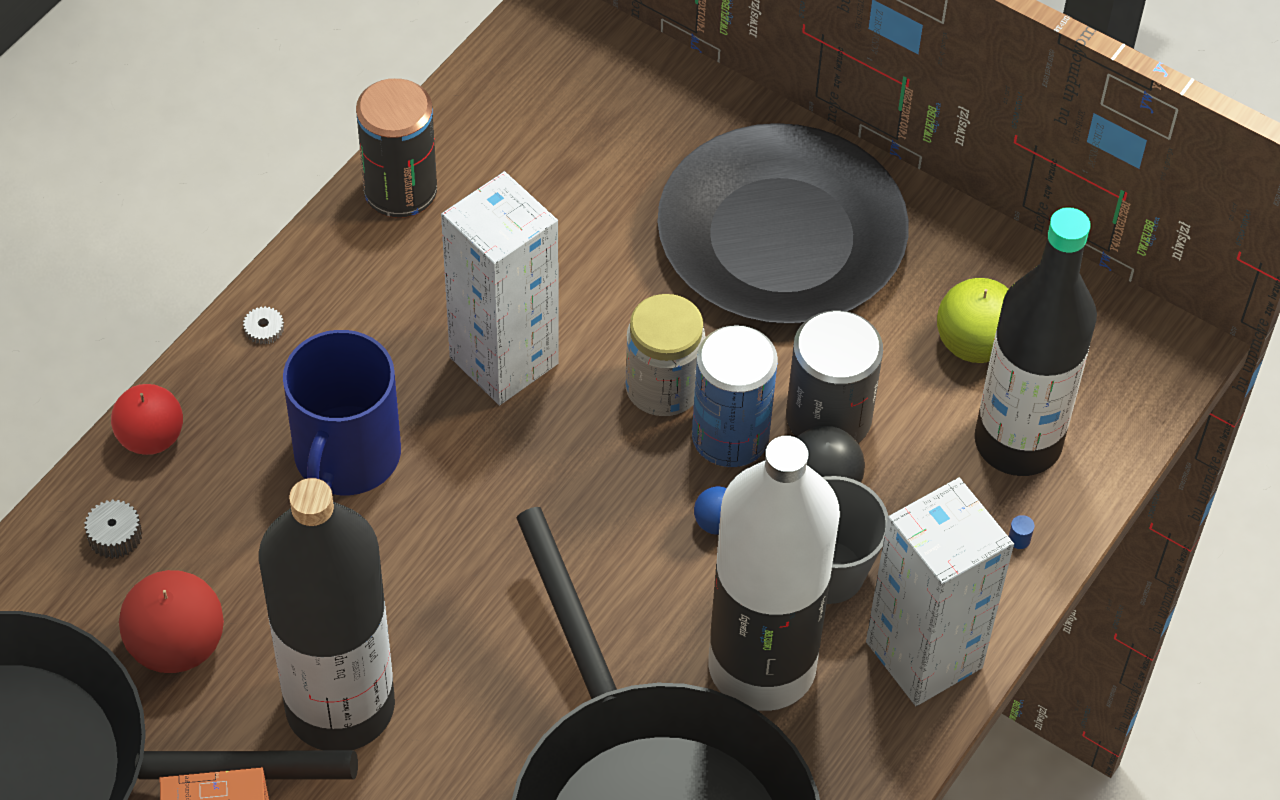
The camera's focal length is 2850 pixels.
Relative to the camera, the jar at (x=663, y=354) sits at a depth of 2.36 metres.
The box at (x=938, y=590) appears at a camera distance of 2.14 metres.
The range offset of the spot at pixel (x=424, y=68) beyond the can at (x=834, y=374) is 1.40 metres.
